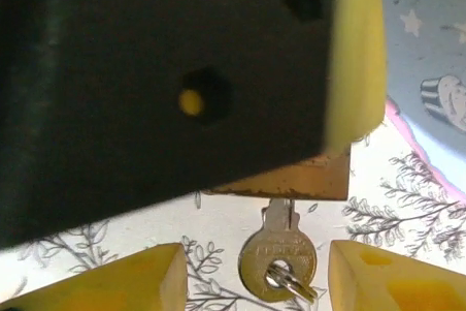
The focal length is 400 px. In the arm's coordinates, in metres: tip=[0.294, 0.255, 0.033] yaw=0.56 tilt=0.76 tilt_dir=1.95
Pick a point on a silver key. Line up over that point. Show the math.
Silver key: at (276, 266)
Where the gripper would land: (258, 261)
Gap right in the picture ≈ 0.001 m
Gap up in the picture ≈ -0.001 m
Picture right, in the arm's axes = (cos(yaw), sin(yaw)) = (cos(0.56), sin(0.56)) = (0.847, 0.531)
Picture up, in the arm's axes = (-sin(yaw), cos(yaw)) = (-0.531, 0.847)
Move = gap right × picture right + gap up × picture up = 0.001 × (0.847, 0.531) + (-0.001) × (-0.531, 0.847) = (0.001, 0.000) m
Target = tip + move = (0.294, 0.255) + (0.001, 0.000) = (0.295, 0.255) m
Distance to move = √(0.001² + 0.000²) = 0.001 m
Lined up before moving (within 0.02 m)? 0.001 < 0.02, so yes
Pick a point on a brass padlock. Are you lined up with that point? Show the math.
Brass padlock: at (304, 179)
Where the gripper would land: (258, 261)
Gap right in the picture ≈ 0.005 m
Gap up in the picture ≈ 0.015 m
Picture right, in the arm's axes = (cos(yaw), sin(yaw)) = (cos(0.56), sin(0.56)) = (0.847, 0.531)
Picture up, in the arm's axes = (-sin(yaw), cos(yaw)) = (-0.531, 0.847)
Move = gap right × picture right + gap up × picture up = 0.005 × (0.847, 0.531) + 0.015 × (-0.531, 0.847) = (-0.004, 0.015) m
Target = tip + move = (0.294, 0.255) + (-0.004, 0.015) = (0.290, 0.270) m
Distance to move = √((-0.004)² + 0.015²) = 0.016 m
Lined up (within 0.02 m)? 0.016 < 0.02, so yes
